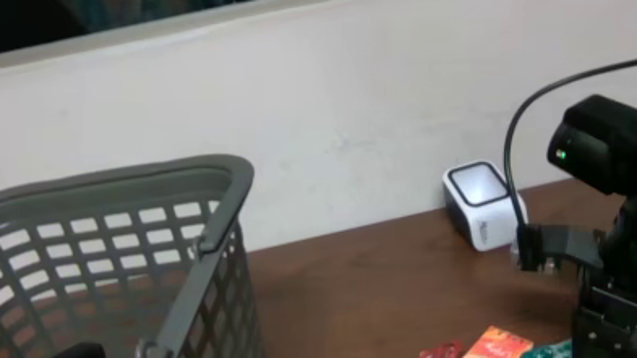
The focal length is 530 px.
Operator: What's the camera depth reading for the surface at <135, 274> (cm)?
Robot: About 53.6 centimetres
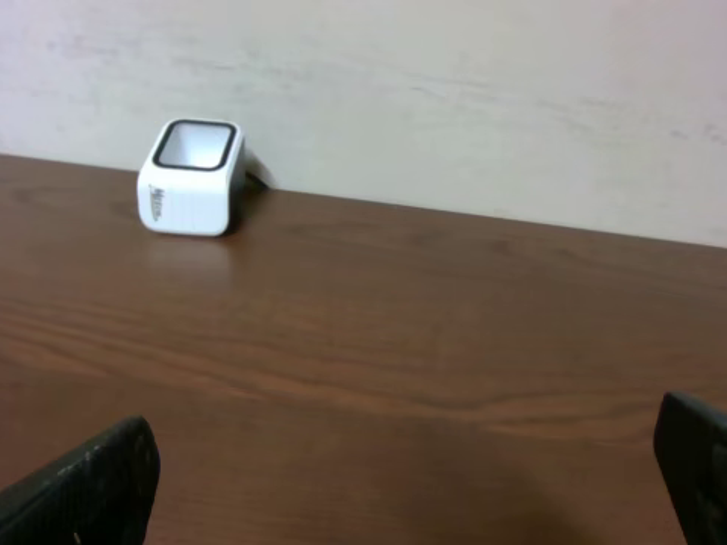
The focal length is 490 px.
Operator: What's the camera depth reading for the surface at <96, 249> (cm)?
Robot: About 45.4 centimetres
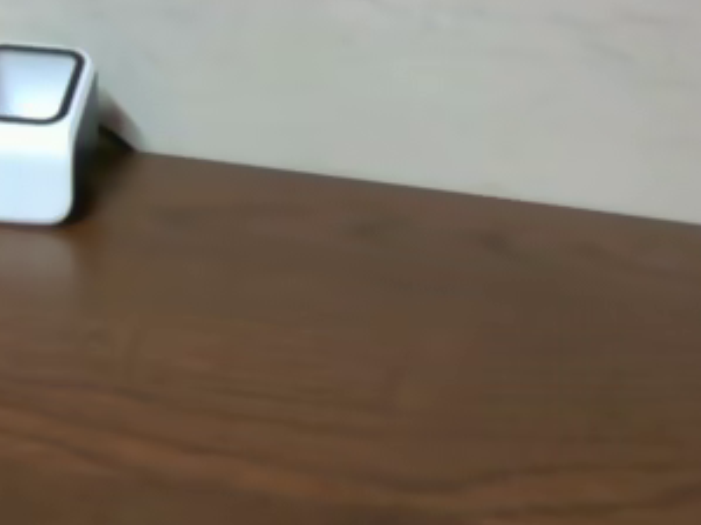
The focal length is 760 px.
Operator: What's the camera depth reading for the surface at <111, 64> (cm)?
Robot: About 55.9 centimetres
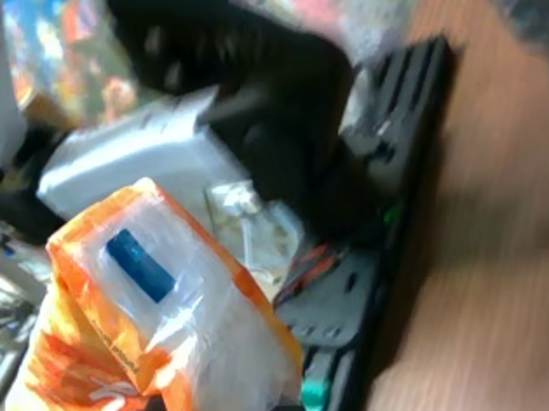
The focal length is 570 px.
Operator: What's the camera depth reading for the surface at <447, 194> (cm)?
Robot: About 40.9 centimetres
